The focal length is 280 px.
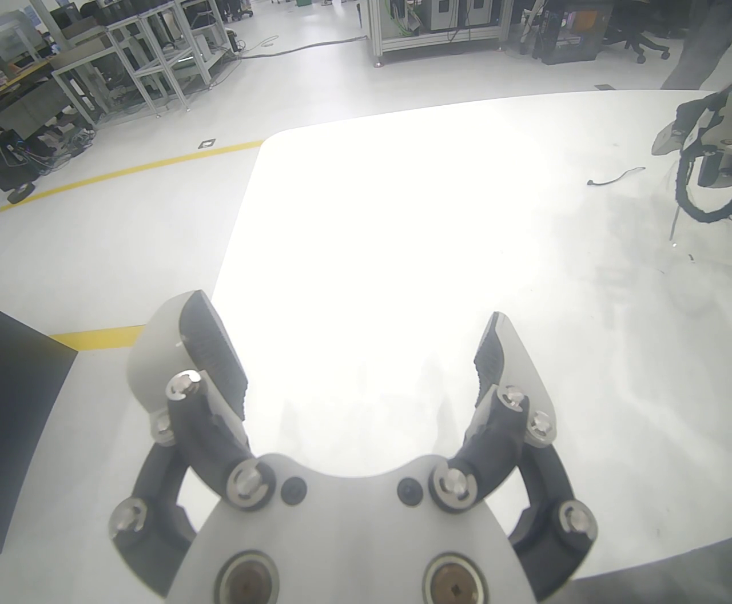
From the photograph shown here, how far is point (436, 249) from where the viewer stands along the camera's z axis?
281 mm

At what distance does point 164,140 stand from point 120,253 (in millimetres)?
1392

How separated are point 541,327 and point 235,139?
8.155ft

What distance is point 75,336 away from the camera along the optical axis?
49.05 inches

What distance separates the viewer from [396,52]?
2.591m

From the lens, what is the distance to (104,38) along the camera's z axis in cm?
219.5

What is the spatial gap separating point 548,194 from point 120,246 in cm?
207.3

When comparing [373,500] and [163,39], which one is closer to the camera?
[373,500]

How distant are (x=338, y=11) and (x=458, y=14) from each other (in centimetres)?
326.6

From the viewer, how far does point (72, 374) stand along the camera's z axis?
45.63 inches

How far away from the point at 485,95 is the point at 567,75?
29.72 inches

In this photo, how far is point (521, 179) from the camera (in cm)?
32.7

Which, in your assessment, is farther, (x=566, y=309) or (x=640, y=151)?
(x=640, y=151)

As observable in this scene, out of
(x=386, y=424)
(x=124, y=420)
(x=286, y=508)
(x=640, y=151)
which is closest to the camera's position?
(x=286, y=508)

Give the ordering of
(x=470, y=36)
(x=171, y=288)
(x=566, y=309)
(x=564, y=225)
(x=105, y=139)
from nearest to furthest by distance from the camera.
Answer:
1. (x=566, y=309)
2. (x=564, y=225)
3. (x=171, y=288)
4. (x=470, y=36)
5. (x=105, y=139)

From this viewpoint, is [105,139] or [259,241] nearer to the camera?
[259,241]

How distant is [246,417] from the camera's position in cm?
20.6

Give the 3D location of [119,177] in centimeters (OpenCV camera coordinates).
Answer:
(-190.6, -99.6, 208.1)

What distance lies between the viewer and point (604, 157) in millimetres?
336

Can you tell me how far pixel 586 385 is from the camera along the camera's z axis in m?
0.189

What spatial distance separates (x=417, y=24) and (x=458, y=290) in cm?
323.0

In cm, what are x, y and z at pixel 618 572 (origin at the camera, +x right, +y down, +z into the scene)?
(14.7, 15.2, 12.9)

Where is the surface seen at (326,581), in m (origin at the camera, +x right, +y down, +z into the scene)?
(-0.005, 0.050, 0.045)
